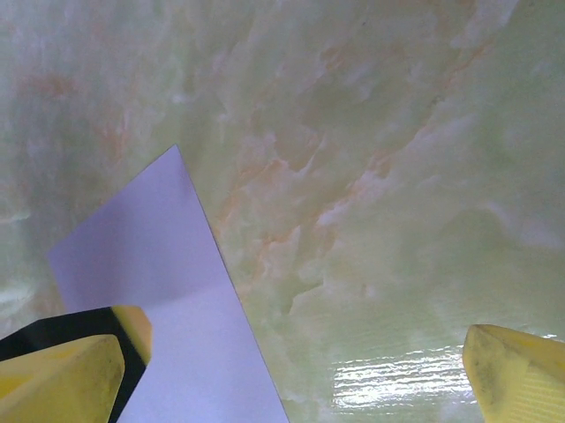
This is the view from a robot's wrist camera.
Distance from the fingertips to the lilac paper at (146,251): 0.163m.
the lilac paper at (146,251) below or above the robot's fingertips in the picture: Above.
